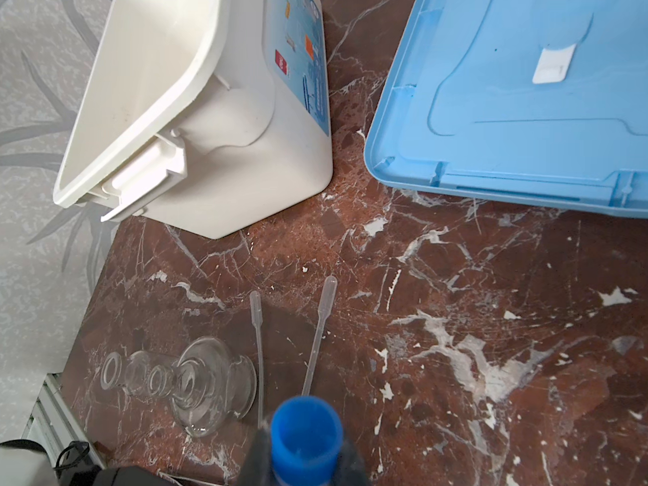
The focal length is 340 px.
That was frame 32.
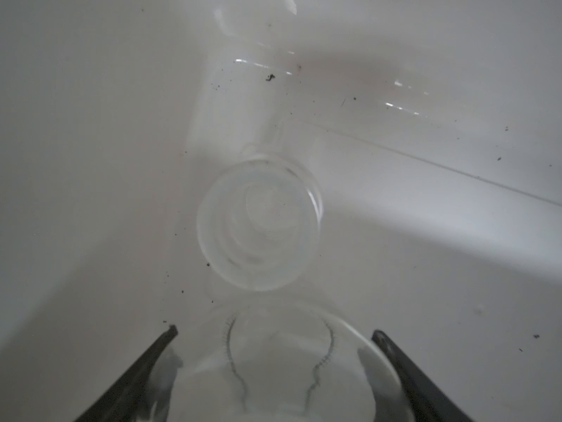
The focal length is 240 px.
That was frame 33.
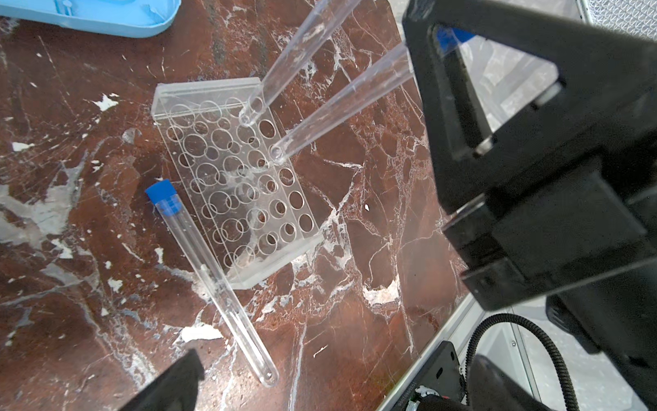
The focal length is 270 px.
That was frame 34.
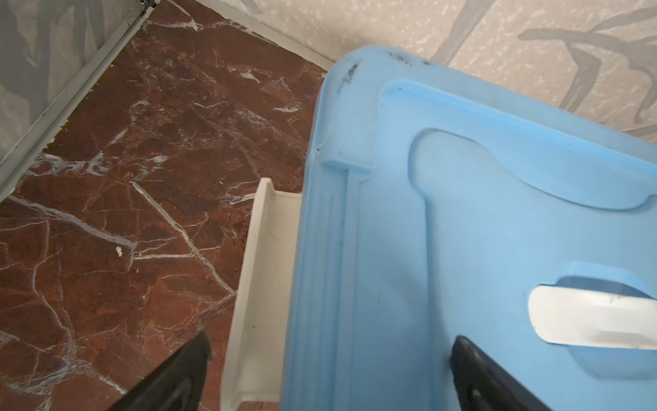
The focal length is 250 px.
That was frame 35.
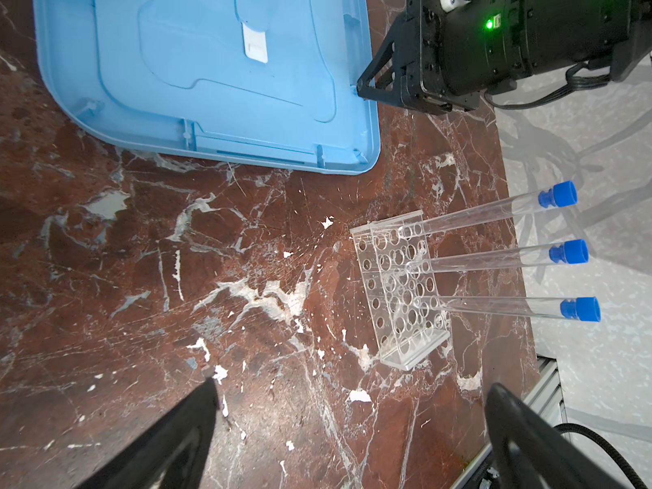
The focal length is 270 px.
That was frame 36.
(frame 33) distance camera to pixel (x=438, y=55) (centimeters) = 13.0
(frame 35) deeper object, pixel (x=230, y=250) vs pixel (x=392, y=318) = pixel (x=230, y=250)
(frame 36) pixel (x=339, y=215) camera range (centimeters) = 27.1
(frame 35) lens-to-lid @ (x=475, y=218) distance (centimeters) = 12.1
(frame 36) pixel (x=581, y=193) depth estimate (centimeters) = 44.9
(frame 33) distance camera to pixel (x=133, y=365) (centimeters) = 7.3
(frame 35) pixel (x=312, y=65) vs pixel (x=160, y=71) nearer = pixel (x=160, y=71)
